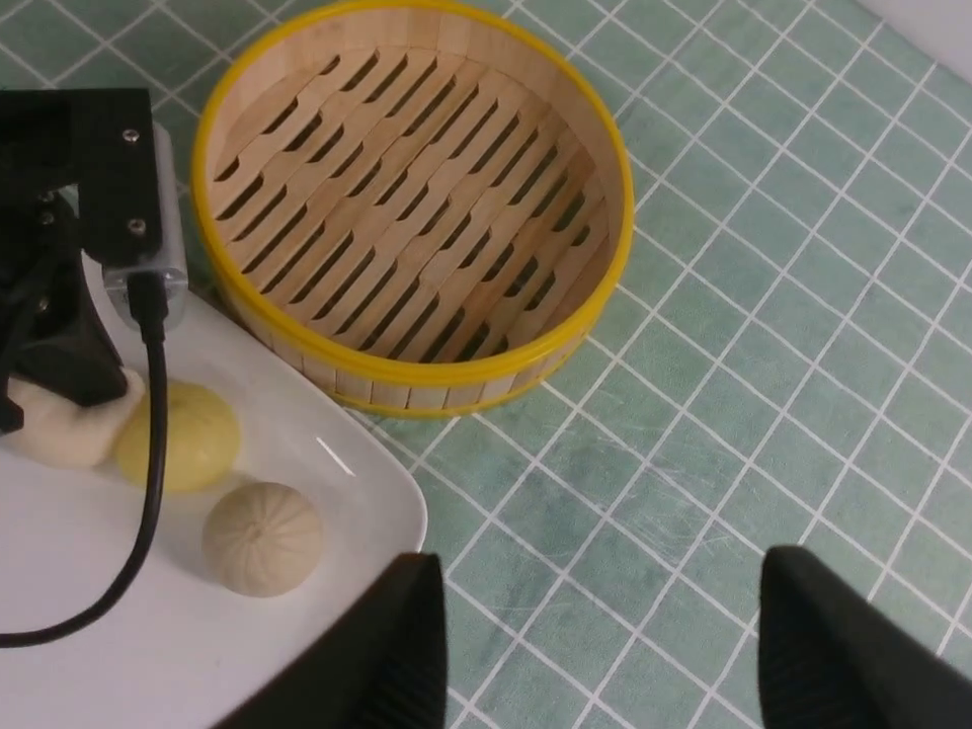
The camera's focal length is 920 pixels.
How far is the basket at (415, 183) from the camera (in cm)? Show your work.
True size ≈ 22.3 cm
Edge pixels: (233, 66), (587, 331)
Size in pixels = √((587 − 233)² + (331 − 66)²) = 442 px
Distance = focal length × true size / size in pixels = 920 × 22.3 / 442 = 46.4 cm
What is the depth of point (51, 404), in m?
0.388
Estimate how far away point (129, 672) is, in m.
0.413
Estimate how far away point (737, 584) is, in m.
0.493
